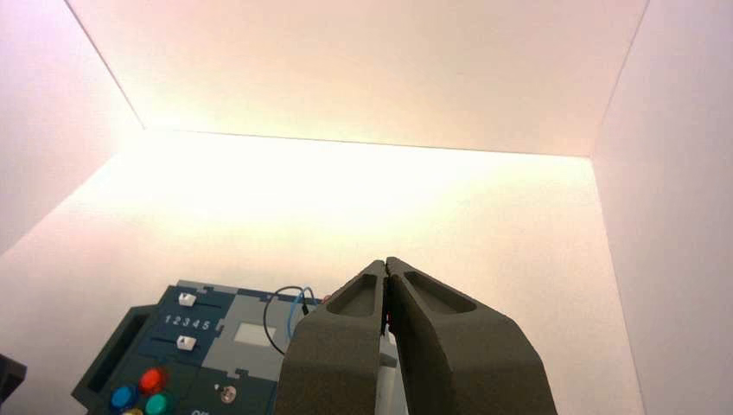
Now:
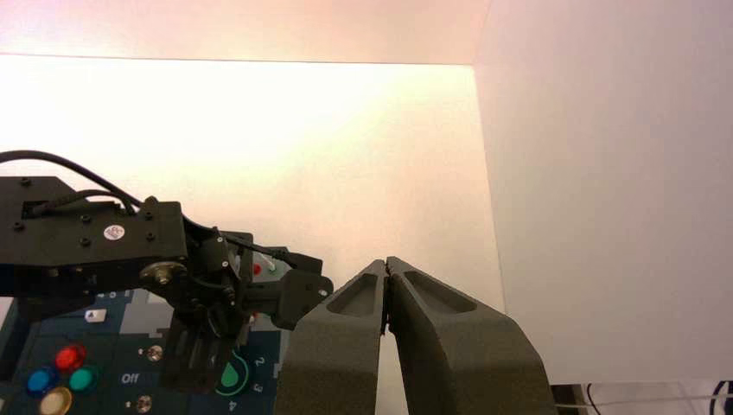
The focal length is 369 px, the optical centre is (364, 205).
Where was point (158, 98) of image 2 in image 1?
[282, 168]
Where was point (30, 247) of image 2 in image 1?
moved
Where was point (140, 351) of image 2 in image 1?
[216, 386]
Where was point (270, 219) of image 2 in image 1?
hidden
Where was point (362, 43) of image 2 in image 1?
[473, 131]
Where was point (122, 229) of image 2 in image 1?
moved
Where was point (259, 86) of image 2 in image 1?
[371, 163]
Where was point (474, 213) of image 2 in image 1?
[598, 310]
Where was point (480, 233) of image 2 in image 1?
[608, 334]
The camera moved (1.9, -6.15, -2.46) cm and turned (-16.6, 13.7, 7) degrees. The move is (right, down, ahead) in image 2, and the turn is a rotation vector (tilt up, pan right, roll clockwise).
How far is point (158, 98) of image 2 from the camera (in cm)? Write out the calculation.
In image 1: (282, 168)
Lens distortion: small
Corrected for the turn = (282, 168) rotated by (16.6, -13.7, -7) degrees = (159, 63)
Shift in y = 63 − 98 = -35 px
Pixels from centre = 63 − 205 = -142 px
Depth = (focal length × move down − pixels from centre × move ahead) / shift = (369 × (-6.15) − (-142) × (-2.46)) / (-35) = (-2269.35 − 349.32) / (-35) = -2618.67 / (-35) = 74.8 cm
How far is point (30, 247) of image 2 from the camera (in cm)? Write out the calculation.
In image 1: it moved, so can't triangulate
Depth ≈ 21.3 cm
